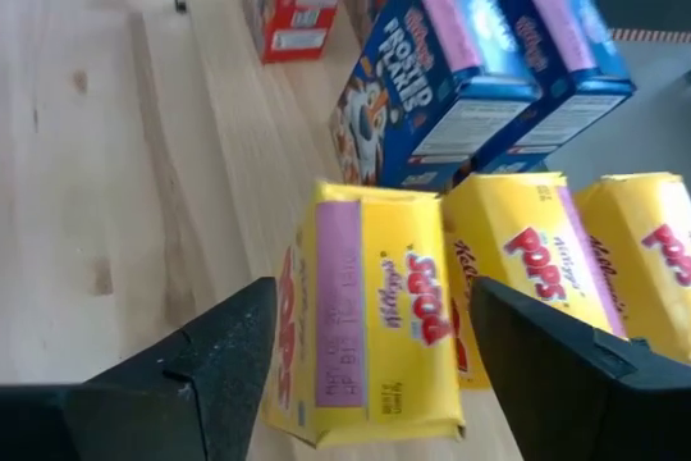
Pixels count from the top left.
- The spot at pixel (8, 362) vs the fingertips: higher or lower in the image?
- Lower.
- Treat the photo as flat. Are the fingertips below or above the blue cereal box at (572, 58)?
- Below.
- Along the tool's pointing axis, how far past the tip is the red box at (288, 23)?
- Roughly 19.0 cm.
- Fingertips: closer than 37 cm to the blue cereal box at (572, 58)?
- Yes.
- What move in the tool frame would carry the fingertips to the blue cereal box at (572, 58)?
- Right 9.2 cm, up 6.2 cm and forward 10.6 cm.
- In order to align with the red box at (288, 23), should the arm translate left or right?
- Left.
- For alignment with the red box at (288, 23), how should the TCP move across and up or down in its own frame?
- Left 4.6 cm and up 8.4 cm.
